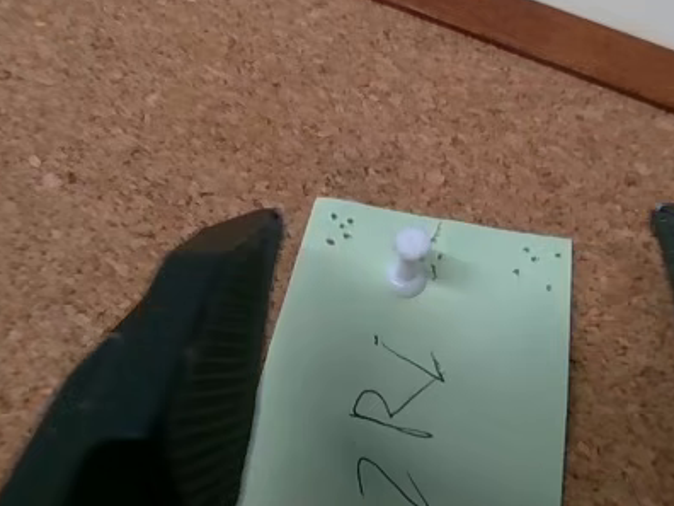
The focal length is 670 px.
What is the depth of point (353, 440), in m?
0.106
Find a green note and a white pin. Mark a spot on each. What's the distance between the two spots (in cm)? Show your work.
Green note: pixel (407, 454), depth ≈ 10.5 cm
White pin: pixel (412, 241), depth ≈ 12.1 cm
Difference in the image plane ≈ 3.2 cm
Depth difference = 12.1 - 10.5 = 1.6 cm
Distance = √(difference in the image plane² + depth difference²) = √(3.2² + 1.6²) = 3.6 cm
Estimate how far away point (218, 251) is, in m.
0.085
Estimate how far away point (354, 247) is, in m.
0.125
